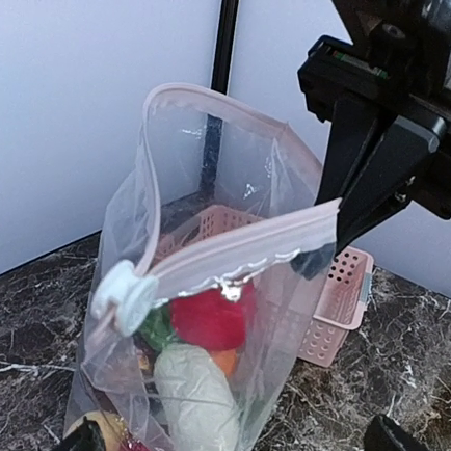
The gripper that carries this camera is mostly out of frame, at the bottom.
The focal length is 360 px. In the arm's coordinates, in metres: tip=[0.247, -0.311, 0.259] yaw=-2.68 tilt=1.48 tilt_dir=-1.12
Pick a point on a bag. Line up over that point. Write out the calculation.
Bag: pixel (235, 267)
Spot straight below the gripper: below the picture
Offset right in the picture ~ -0.005 m
Offset up in the picture ~ 0.038 m
Picture right, in the arm's axes = (cos(yaw), sin(yaw)) = (cos(-2.68), sin(-2.68)) = (-0.895, -0.445)
Picture up, in the arm's axes = (-sin(yaw), cos(yaw)) = (0.445, -0.895)
Move = offset right * picture right + offset up * picture up = -0.005 * (-0.895, -0.445) + 0.038 * (0.445, -0.895) = (0.021, -0.032) m
Goal = tip + move = (0.247, -0.311) + (0.021, -0.032) = (0.268, -0.343) m
Length of the move = sqrt(0.021**2 + (-0.032)**2) = 0.038 m
Already lined up (within 0.02 m)? 0.038 >= 0.02, so no
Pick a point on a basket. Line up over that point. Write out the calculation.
Basket: pixel (333, 329)
Spot straight below the gripper: below the picture
Offset right in the picture ~ 0.141 m
Offset up in the picture ~ 0.253 m
Picture right, in the arm's axes = (cos(yaw), sin(yaw)) = (cos(-2.68), sin(-2.68)) = (-0.895, -0.445)
Picture up, in the arm's axes = (-sin(yaw), cos(yaw)) = (0.445, -0.895)
Move = offset right * picture right + offset up * picture up = 0.141 * (-0.895, -0.445) + 0.253 * (0.445, -0.895) = (-0.014, -0.289) m
Goal = tip + move = (0.247, -0.311) + (-0.014, -0.289) = (0.233, -0.600) m
Length of the move = sqrt((-0.014)**2 + (-0.289)**2) = 0.289 m
Already lined up (within 0.02 m)? 0.289 >= 0.02, so no
